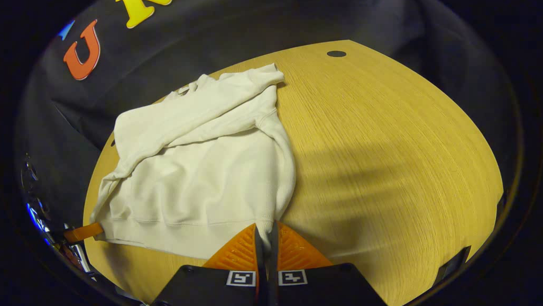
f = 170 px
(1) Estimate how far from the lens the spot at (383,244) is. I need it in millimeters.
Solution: 114 mm
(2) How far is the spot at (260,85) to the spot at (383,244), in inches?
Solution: 13 in
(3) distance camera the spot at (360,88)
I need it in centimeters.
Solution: 25 cm
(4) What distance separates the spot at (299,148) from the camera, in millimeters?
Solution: 211 mm
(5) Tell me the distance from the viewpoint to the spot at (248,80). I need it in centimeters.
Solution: 31 cm
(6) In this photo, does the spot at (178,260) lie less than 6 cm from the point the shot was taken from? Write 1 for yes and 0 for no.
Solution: 0
